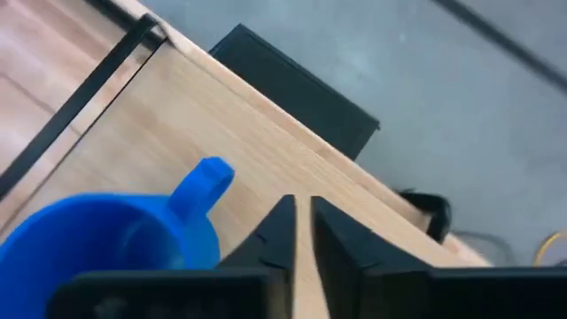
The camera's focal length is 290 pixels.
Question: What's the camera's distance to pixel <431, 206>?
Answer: 35 centimetres

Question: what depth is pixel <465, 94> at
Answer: 134 centimetres

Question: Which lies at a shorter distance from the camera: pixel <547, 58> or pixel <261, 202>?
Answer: Pixel <261, 202>

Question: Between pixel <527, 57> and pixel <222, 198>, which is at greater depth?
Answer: Pixel <527, 57>

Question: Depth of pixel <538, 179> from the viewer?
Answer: 134 centimetres

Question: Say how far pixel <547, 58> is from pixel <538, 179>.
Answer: 60 centimetres

